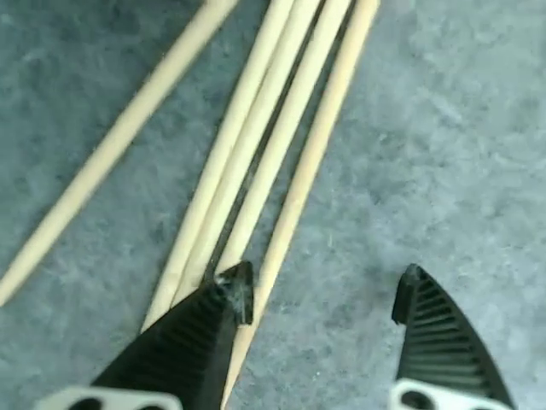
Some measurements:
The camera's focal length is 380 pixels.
Check whether the distance from the camera to the point at (69, 196) is below 90 millimetres. (yes/no)
no

Check whether the distance from the camera to the point at (185, 255) is below 72 millimetres. (yes/no)
no

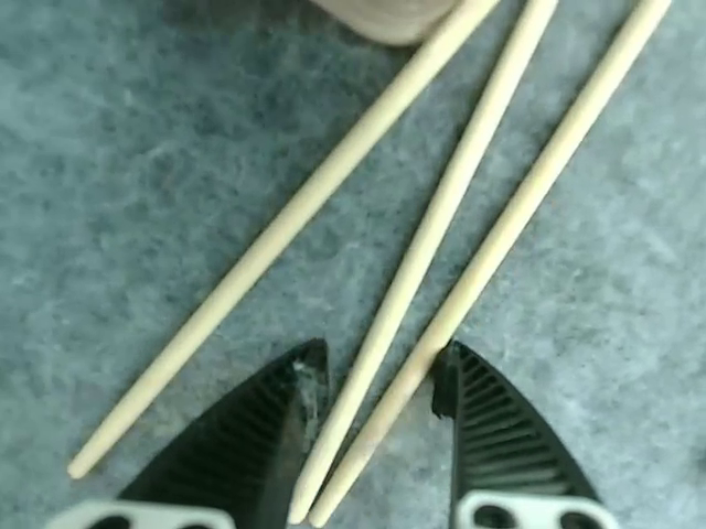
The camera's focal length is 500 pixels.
Check whether the distance from the camera to the point at (467, 440) is below 50 millimetres. (yes/no)
no

Check whether the distance from the camera to the point at (168, 241) is below 220 millimetres. (yes/no)
yes

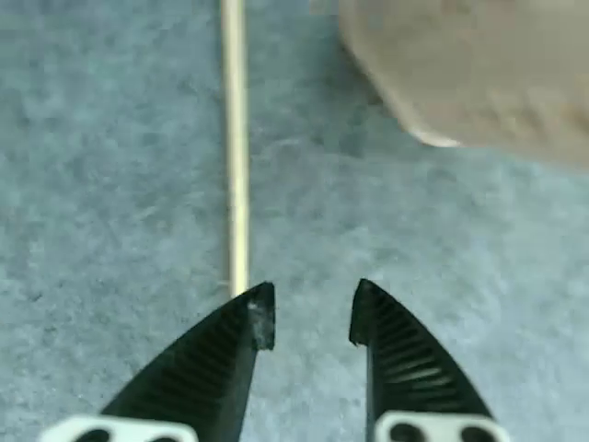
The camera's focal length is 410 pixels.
Check whether the distance from the camera to the point at (300, 122) is below 100 millimetres. (yes/no)
no

Check whether the distance from the camera to the point at (477, 188) is below 400 millimetres. (yes/no)
yes

